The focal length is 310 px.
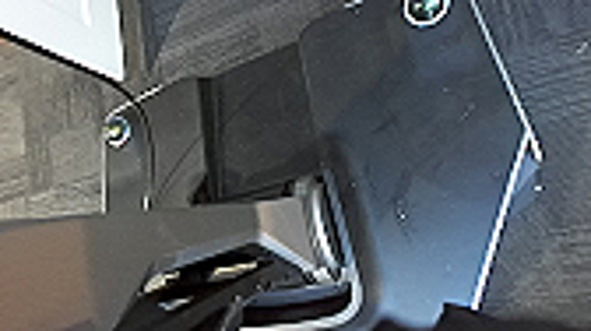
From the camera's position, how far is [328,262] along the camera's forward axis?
1.059ft

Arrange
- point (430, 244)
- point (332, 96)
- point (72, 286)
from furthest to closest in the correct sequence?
1. point (332, 96)
2. point (430, 244)
3. point (72, 286)

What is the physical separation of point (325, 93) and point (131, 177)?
1.214ft

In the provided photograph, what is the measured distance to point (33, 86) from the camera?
1070mm

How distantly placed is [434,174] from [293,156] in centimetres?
19.6

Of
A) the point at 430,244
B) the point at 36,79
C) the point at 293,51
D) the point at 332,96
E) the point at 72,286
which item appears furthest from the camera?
the point at 36,79

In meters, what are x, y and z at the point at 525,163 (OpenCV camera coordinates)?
(0.268, -0.005, 0.341)

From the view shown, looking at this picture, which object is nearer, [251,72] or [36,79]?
[251,72]

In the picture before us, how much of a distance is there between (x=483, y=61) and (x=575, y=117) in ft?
1.092

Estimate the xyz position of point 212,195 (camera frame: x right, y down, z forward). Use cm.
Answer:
(-11.7, 4.3, 48.5)

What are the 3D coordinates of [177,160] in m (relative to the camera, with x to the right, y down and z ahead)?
(-0.184, -0.013, 0.517)

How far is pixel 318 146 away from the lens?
43.2cm

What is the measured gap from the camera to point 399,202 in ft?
1.232

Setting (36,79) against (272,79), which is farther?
(36,79)

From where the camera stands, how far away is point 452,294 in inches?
13.30

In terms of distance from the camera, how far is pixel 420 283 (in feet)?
1.150

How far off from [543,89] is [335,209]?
494mm

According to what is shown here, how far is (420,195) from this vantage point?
368 millimetres

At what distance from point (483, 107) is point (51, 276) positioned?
420mm

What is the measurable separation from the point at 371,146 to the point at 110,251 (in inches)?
13.29

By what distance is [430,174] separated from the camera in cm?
36.9

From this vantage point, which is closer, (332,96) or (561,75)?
(332,96)

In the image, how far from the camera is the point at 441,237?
13.84 inches
